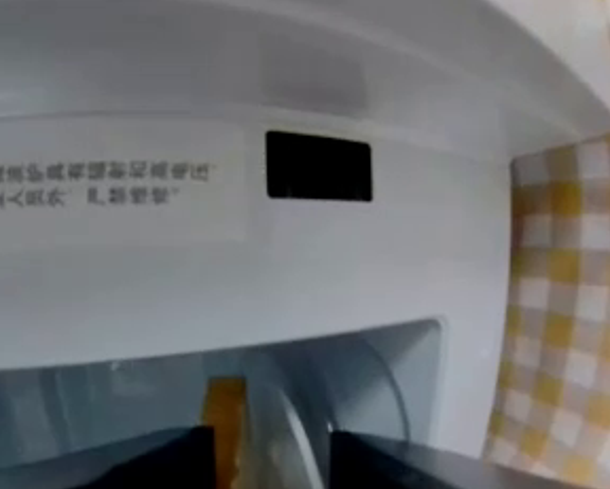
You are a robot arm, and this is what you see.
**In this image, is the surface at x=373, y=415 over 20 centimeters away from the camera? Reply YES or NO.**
NO

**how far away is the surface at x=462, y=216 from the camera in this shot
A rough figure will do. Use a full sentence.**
The distance from the camera to the surface at x=462, y=216 comes out to 9 centimeters.

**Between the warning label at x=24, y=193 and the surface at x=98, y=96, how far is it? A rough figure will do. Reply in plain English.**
Straight-line distance, the surface at x=98, y=96 to the warning label at x=24, y=193: 2 centimeters.

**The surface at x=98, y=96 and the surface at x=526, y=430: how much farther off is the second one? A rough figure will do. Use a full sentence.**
In this image, the surface at x=526, y=430 is behind the surface at x=98, y=96 by roughly 5 centimeters.

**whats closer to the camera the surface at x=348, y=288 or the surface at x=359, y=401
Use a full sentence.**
In this photo, of the surface at x=348, y=288 and the surface at x=359, y=401, the one closer to the camera is the surface at x=348, y=288.

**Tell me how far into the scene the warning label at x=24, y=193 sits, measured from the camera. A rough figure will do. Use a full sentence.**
The warning label at x=24, y=193 has a depth from the camera of 4 centimeters.

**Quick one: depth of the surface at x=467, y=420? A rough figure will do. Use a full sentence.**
From where the picture was taken, the surface at x=467, y=420 is about 9 centimeters away.

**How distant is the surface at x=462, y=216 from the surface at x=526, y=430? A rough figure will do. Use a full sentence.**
A straight line from the surface at x=526, y=430 to the surface at x=462, y=216 would be 9 centimeters long.

